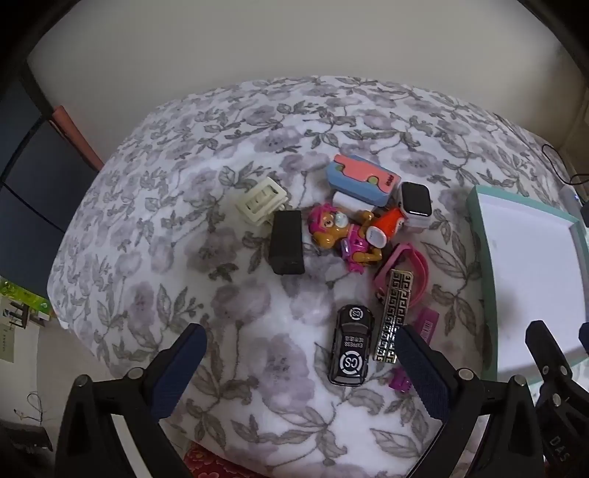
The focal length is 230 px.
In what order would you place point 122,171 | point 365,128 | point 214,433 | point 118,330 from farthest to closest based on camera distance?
point 122,171 > point 365,128 > point 118,330 > point 214,433

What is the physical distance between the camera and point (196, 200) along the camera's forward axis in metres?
0.291

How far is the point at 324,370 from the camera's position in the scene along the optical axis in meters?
0.185

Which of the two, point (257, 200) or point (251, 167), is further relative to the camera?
point (251, 167)

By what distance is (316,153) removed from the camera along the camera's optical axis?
0.951 ft

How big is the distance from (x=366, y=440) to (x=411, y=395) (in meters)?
0.059

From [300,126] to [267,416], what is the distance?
38.8 centimetres

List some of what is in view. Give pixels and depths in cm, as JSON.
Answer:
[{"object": "dark screen", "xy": [416, 200], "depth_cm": 19.0}, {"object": "pink-and-blue case", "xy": [363, 178], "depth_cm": 20.5}, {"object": "floral-print bed cover", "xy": [154, 235], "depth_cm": 28.2}, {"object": "cream slotted clip", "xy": [259, 200], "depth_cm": 24.0}, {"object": "matte black rectangular block", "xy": [287, 242], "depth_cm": 19.8}, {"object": "pink looped strap", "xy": [409, 265], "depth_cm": 21.0}]

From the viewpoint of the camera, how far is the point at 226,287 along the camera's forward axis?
0.232 meters

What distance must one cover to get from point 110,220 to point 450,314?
55.2cm

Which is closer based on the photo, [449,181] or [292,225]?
[292,225]

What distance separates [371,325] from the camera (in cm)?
18.2

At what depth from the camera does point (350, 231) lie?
209 mm

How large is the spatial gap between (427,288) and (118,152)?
794 mm

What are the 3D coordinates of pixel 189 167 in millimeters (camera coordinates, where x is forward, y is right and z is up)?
(327, -183, 154)

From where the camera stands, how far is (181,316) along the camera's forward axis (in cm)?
22.7

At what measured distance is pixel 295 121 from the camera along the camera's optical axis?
331 mm

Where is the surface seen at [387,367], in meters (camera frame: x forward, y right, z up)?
(0.177, 0.080, -0.098)
